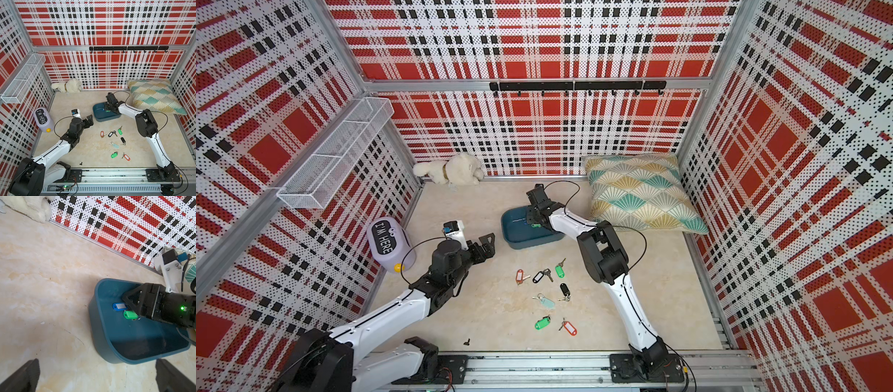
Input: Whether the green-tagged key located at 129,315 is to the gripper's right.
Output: Yes
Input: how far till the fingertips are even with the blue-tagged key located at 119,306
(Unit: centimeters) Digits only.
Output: 21.8
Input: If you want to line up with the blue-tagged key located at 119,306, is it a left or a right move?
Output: right
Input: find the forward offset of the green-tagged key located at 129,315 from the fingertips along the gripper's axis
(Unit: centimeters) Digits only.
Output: 21.0
